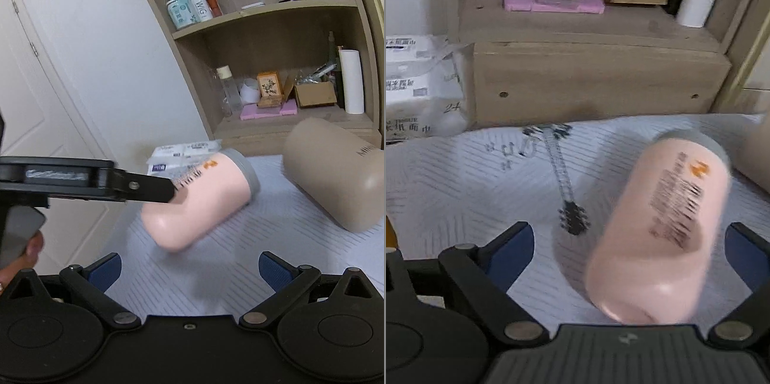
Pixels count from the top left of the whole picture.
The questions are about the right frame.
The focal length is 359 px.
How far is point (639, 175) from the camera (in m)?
0.20
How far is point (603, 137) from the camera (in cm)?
28.1
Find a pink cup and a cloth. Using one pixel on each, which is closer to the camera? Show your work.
Pink cup: pixel (662, 224), depth ≈ 17.0 cm
Cloth: pixel (454, 184), depth ≈ 21.8 cm
Comparison: 17.0 < 21.8
Closer: pink cup
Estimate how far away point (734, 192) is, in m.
0.28
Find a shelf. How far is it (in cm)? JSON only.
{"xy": [593, 45], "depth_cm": 54.2}
